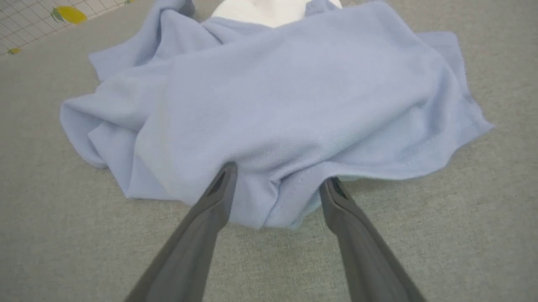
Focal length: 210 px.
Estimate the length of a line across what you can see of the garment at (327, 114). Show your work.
Real size ≈ 34.2 cm
Endpoints: (59, 114), (482, 114)
Size in pixels = 482 - 59 = 423 px
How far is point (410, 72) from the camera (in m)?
0.14
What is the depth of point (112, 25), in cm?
27.6
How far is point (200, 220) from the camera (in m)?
0.07
